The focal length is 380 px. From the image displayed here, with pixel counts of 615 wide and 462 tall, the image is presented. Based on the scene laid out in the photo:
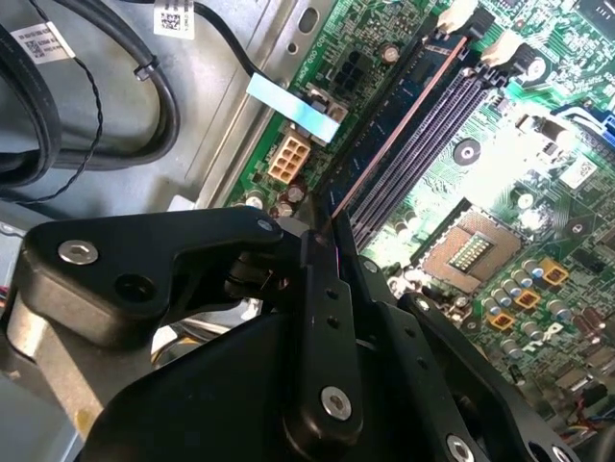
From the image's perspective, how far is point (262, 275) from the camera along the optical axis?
109 millimetres

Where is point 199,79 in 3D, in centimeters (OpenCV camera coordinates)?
(-4.5, -6.4, 16.0)

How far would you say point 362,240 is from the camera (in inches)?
7.07

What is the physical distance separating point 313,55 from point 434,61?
1.78 inches

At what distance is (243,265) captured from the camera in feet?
0.346

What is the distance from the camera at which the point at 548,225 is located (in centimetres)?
18.5

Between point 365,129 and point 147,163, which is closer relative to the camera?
point 365,129

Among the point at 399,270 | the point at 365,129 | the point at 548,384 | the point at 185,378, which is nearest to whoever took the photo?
the point at 185,378

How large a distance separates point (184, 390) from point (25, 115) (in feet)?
0.528

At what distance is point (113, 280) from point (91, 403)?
0.066ft

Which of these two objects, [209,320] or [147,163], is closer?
[147,163]

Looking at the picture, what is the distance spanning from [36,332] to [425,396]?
0.237 ft

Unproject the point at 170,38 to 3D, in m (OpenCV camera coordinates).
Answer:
(-0.055, -0.077, 0.151)

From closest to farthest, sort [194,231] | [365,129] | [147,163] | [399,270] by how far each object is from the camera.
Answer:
[194,231] → [365,129] → [147,163] → [399,270]

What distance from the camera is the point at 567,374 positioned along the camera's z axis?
0.785 ft

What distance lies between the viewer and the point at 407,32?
5.47 inches

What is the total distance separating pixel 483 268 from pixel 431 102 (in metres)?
0.095

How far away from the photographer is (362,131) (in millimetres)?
148

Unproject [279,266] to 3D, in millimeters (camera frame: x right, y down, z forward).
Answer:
(-8, 10, 109)

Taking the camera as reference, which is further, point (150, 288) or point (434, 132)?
point (434, 132)

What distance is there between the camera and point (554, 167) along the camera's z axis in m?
0.170

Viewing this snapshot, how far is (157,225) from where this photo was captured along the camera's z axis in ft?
0.286
